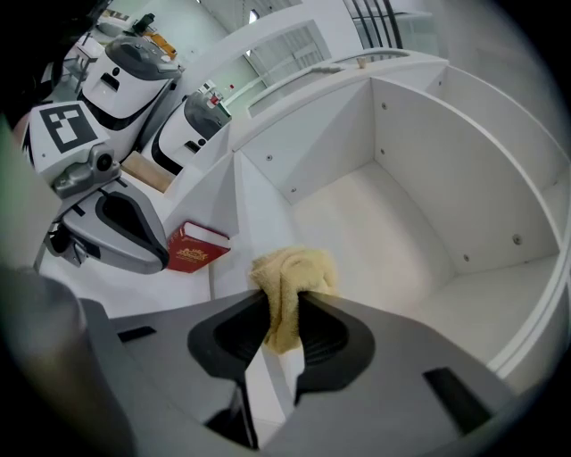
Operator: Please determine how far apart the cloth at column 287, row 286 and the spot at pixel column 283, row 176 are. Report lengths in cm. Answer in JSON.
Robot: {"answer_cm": 28.2}
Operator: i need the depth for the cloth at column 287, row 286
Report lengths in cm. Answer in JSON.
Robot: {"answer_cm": 9.7}
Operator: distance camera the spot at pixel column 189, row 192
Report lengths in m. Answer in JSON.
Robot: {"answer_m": 0.273}
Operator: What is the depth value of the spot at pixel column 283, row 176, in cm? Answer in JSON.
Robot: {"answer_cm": 32.2}
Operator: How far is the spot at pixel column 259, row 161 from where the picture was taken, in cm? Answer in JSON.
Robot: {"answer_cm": 26.8}
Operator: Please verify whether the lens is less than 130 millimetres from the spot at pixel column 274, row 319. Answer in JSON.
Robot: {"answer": true}
